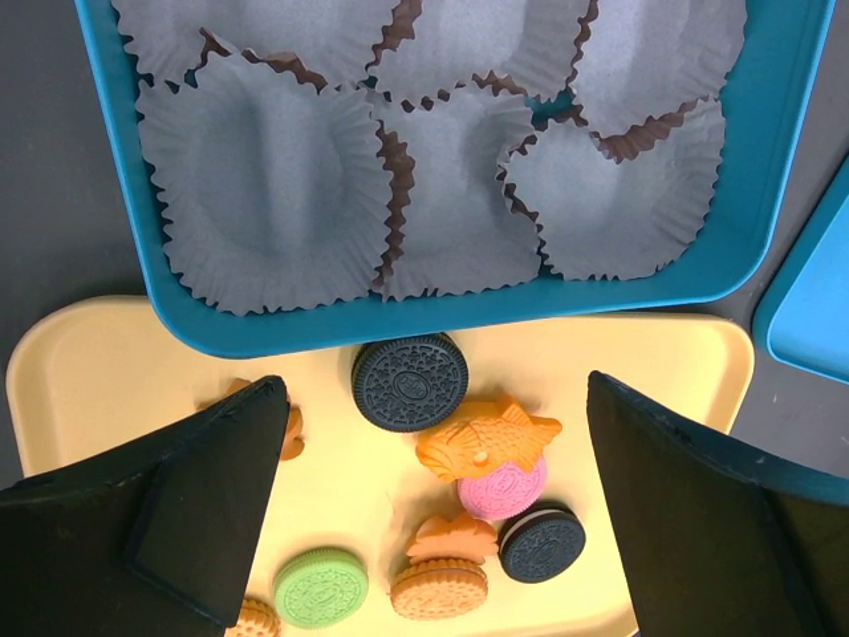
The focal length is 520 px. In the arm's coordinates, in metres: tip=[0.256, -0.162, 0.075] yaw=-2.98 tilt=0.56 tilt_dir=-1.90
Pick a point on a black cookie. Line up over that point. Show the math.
Black cookie: pixel (411, 381)
Spot straight below the gripper: (392, 313)
Gap right in the picture ≈ 0.004 m
Gap up in the picture ≈ -0.024 m
Picture right, in the arm's axes = (cos(yaw), sin(yaw)) = (cos(-2.98), sin(-2.98)) = (-0.987, -0.161)
Picture up, in the arm's axes = (-sin(yaw), cos(yaw)) = (0.161, -0.987)
Move = gap right × picture right + gap up × picture up = 0.004 × (-0.987, -0.161) + (-0.024) × (0.161, -0.987) = (-0.008, 0.023) m
Goal = tip + move = (0.256, -0.162) + (-0.008, 0.023) = (0.248, -0.139) m
Length of the move = √((-0.008)² + 0.023²) = 0.024 m
Lined up already (within 0.02 m)? 0.024 ≥ 0.02, so no
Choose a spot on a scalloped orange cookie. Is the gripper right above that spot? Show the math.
Scalloped orange cookie: pixel (438, 589)
Spot straight below the gripper: (392, 313)
Gap right in the picture ≈ 0.013 m
Gap up in the picture ≈ -0.134 m
Picture right, in the arm's axes = (cos(yaw), sin(yaw)) = (cos(-2.98), sin(-2.98)) = (-0.987, -0.161)
Picture up, in the arm's axes = (-sin(yaw), cos(yaw)) = (0.161, -0.987)
Move = gap right × picture right + gap up × picture up = 0.013 × (-0.987, -0.161) + (-0.134) × (0.161, -0.987) = (-0.034, 0.130) m
Goal = tip + move = (0.256, -0.162) + (-0.034, 0.130) = (0.222, -0.032) m
Length of the move = √((-0.034)² + 0.130²) = 0.134 m
Lined up (within 0.02 m)? 0.134 ≥ 0.02, so no
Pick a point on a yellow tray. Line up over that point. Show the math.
Yellow tray: pixel (98, 377)
Spot straight below the gripper: (392, 313)
Gap right in the picture ≈ -0.107 m
Gap up in the picture ≈ -0.013 m
Picture right, in the arm's axes = (cos(yaw), sin(yaw)) = (cos(-2.98), sin(-2.98)) = (-0.987, -0.161)
Picture up, in the arm's axes = (-sin(yaw), cos(yaw)) = (0.161, -0.987)
Move = gap right × picture right + gap up × picture up = -0.107 × (-0.987, -0.161) + (-0.013) × (0.161, -0.987) = (0.104, 0.030) m
Goal = tip + move = (0.256, -0.162) + (0.104, 0.030) = (0.360, -0.132) m
Length of the move = √(0.104² + 0.030²) = 0.108 m
Lined up already (within 0.02 m)? 0.108 ≥ 0.02, so no
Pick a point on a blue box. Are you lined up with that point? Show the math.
Blue box: pixel (767, 92)
Spot straight below the gripper: (392, 313)
Gap right in the picture ≈ 0.113 m
Gap up in the picture ≈ 0.079 m
Picture right, in the arm's axes = (cos(yaw), sin(yaw)) = (cos(-2.98), sin(-2.98)) = (-0.987, -0.161)
Picture up, in the arm's axes = (-sin(yaw), cos(yaw)) = (0.161, -0.987)
Move = gap right × picture right + gap up × picture up = 0.113 × (-0.987, -0.161) + 0.079 × (0.161, -0.987) = (-0.099, -0.096) m
Goal = tip + move = (0.256, -0.162) + (-0.099, -0.096) = (0.157, -0.258) m
Length of the move = √((-0.099)² + (-0.096)²) = 0.138 m
Lined up (within 0.02 m)? 0.138 ≥ 0.02, so no
